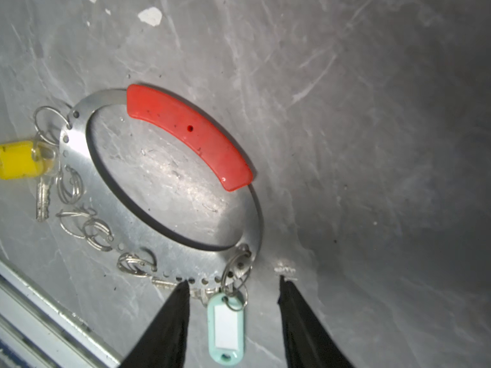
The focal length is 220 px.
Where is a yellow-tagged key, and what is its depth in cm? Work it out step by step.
Position in the image: (15, 163)
Edge pixels: (15, 142), (20, 177)
Size in the image = sqrt((20 - 15)^2 + (177 - 142)^2) = 35 px
Real size: about 2.1 cm
Distance from the camera = focal length * real size / size in the image = 220 * 2.1 / 35 = 13.2 cm
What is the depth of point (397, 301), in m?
0.11
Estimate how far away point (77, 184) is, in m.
0.14
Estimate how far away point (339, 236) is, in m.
0.11
